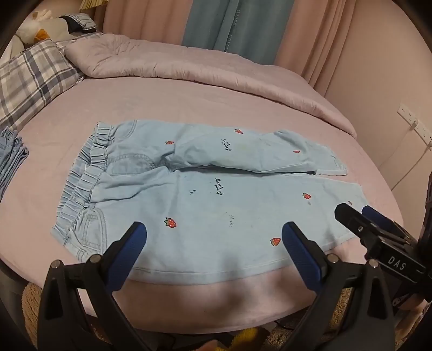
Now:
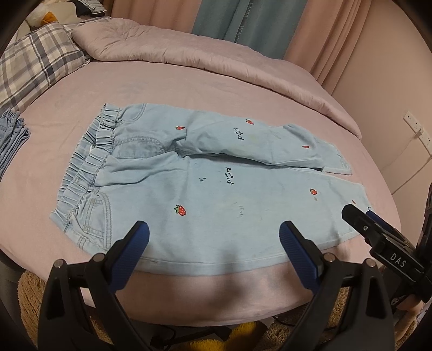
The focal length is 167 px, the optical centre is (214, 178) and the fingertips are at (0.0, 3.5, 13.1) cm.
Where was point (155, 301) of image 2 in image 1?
[151, 309]
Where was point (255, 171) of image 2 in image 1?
[245, 180]
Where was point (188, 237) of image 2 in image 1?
[180, 248]
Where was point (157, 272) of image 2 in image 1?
[152, 282]
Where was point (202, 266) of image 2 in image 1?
[195, 275]
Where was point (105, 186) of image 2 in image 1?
[100, 202]
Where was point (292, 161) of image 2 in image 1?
[283, 167]
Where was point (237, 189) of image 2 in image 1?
[227, 199]
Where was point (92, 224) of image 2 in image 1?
[89, 238]
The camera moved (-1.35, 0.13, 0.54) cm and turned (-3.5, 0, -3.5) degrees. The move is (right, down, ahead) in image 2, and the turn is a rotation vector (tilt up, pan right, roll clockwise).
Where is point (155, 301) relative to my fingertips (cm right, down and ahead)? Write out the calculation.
In image 1: (151, 309)
Lens distortion: too large to triangulate
Depth ≈ 11.9 cm
Right of the camera ≈ -5.6 cm
Down from the camera ≈ 11.7 cm
From the fingertips = (right, down, depth) − fingertips = (-5.6, 11.7, 11.9) − (0.0, 3.5, 13.1) = (-5.6, 8.2, -1.2) cm
If I closed now, would that point be between the fingertips? no
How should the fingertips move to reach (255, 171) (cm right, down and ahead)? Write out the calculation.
In image 1: (245, 180)
Lens distortion: small
Corrected for the turn = (245, 180) rotated by (3.5, 0, 3.5) degrees = (245, 172)
Parallax in x = 245 − 255 = -10 px
Pixels from centre = 245 − 214 = 31 px
Depth = (focal length × move right − pixels from centre × move ahead) ÷ parallax = (167 × (-1.35) − 31 × 0.54) ÷ (-10) = (-225.45 − 16.74) ÷ (-10) = -242.19 ÷ (-10) = 24.2 cm
Right of the camera = (x − centre x) × depth ÷ focal length = (255 − 214) × 24.2 ÷ 167 = 5.9 cm
Down from the camera = (y − centre y) × depth ÷ focal length = (171 − 178) × 24.2 ÷ 167 = -1.0 cm
From the fingertips = (right, down, depth) − fingertips = (5.9, -1.0, 24.2) − (0.0, 3.5, 13.1) = (5.9, -4.5, 11.1) cm
If I closed now, would that point be between the fingertips? no
